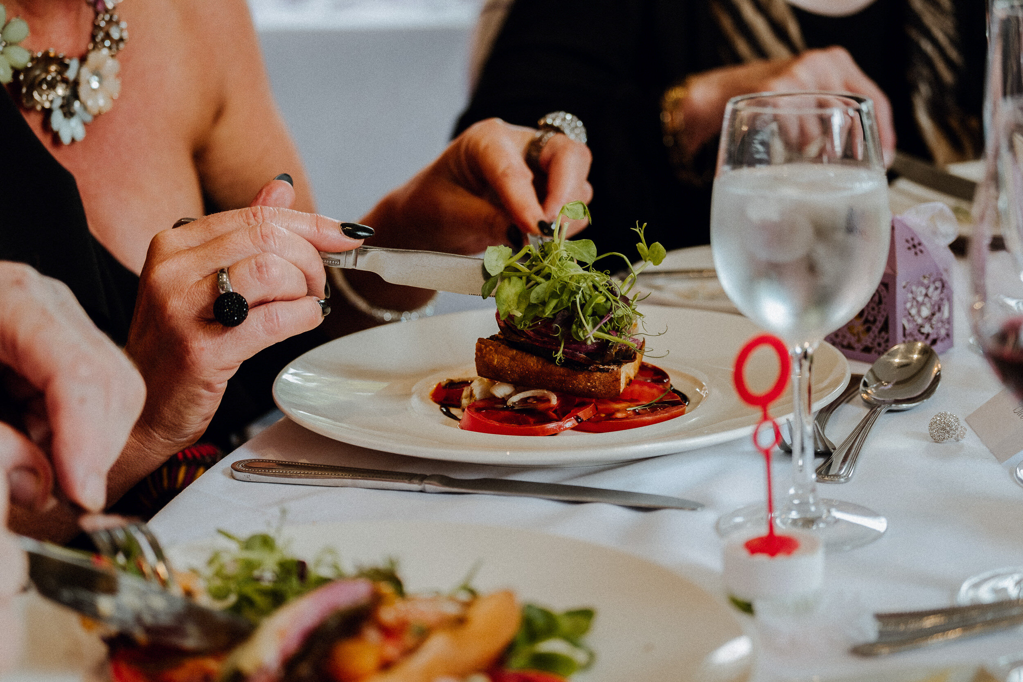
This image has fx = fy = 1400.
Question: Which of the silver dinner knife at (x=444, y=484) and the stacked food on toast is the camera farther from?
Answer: the stacked food on toast

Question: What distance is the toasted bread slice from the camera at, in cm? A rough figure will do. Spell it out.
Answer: seventy-two centimetres

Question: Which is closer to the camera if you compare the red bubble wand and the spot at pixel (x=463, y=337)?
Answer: the red bubble wand

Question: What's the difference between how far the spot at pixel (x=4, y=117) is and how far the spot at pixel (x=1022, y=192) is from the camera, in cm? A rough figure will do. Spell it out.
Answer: thirty-two centimetres

